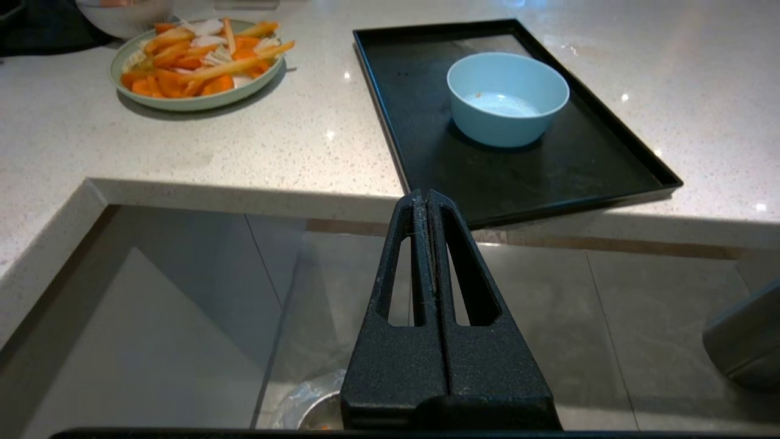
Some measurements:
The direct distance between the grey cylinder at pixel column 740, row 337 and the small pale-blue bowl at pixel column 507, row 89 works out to 1086 mm.
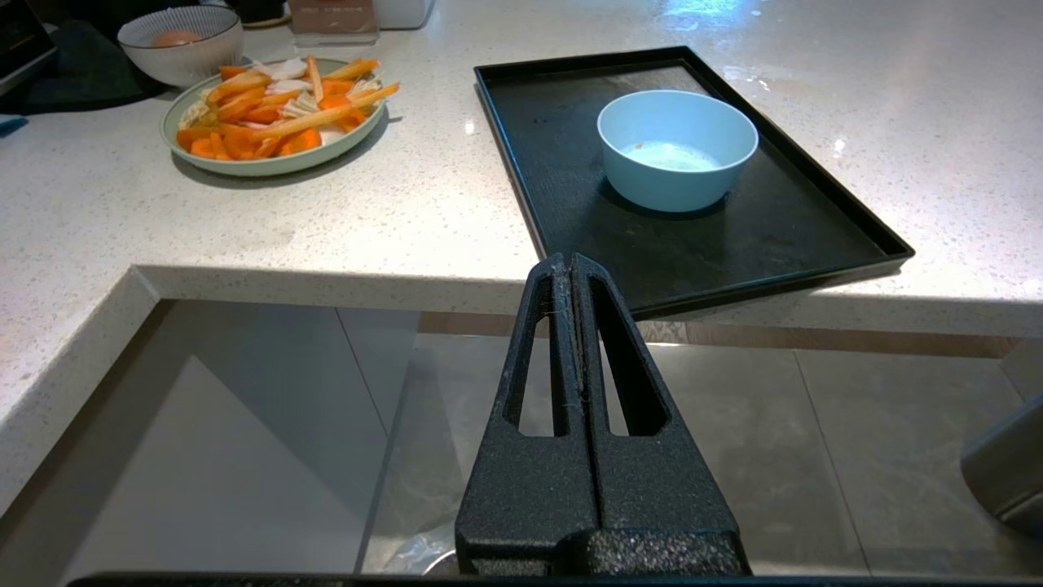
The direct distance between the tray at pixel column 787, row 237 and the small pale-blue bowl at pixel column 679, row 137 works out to 130 mm.
